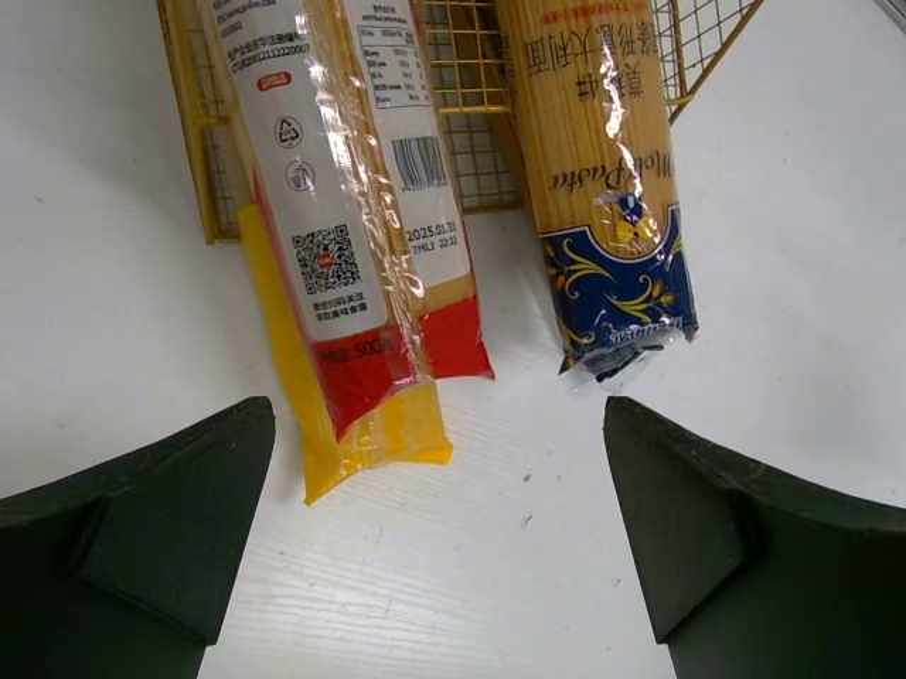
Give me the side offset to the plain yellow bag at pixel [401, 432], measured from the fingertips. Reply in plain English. 2.2 centimetres left to line up with the plain yellow bag at pixel [401, 432].
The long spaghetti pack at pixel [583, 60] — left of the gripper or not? no
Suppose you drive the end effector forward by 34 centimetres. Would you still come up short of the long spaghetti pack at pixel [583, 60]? no
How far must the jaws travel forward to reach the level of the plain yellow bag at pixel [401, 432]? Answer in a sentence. The plain yellow bag at pixel [401, 432] is 6.4 centimetres ahead.
